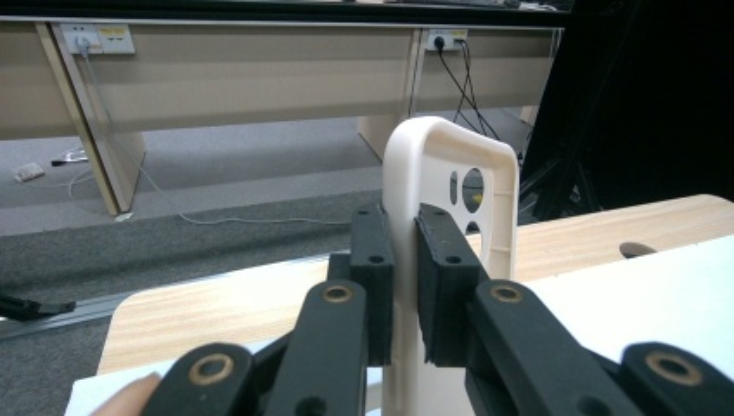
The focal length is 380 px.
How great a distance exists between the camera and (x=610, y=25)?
3.749 feet

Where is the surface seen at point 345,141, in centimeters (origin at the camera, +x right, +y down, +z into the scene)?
(-12.1, -38.9, 216.5)

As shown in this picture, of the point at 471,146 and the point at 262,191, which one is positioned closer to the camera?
the point at 471,146

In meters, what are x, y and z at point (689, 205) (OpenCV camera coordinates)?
(0.463, -0.005, 0.533)

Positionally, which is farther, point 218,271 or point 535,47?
point 535,47

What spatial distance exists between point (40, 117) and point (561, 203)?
186.2 cm

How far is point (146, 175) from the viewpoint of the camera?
1695 mm

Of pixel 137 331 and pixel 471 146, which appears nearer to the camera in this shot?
pixel 471 146

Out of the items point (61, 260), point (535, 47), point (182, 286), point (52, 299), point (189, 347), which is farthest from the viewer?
point (535, 47)

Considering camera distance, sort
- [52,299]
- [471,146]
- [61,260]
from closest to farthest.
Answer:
[471,146] → [52,299] → [61,260]

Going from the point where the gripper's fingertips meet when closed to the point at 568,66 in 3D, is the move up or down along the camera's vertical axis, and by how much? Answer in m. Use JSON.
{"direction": "up", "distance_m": 0.468}

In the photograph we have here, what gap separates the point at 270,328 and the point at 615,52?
1319 millimetres

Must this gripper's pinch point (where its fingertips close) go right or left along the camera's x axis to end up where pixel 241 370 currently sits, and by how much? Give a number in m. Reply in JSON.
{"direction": "left", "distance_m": 0.028}

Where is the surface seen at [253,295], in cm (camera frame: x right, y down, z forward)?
(-10.6, 8.2, 35.4)

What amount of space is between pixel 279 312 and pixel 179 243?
1.195 metres

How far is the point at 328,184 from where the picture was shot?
5.793 feet

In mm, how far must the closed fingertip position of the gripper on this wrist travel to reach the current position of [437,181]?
59

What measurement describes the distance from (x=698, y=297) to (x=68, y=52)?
1.551 metres

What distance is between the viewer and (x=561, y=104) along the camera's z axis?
1281 mm

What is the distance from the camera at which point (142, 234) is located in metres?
1.396

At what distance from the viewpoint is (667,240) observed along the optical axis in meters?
0.462

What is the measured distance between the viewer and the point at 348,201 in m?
1.658

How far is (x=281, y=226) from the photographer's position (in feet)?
4.881

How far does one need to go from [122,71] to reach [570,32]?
144.0cm

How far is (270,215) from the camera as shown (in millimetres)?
1539

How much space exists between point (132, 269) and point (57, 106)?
57.5 cm

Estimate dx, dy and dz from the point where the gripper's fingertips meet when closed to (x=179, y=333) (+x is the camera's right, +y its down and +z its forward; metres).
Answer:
(-0.166, 0.097, 0.199)
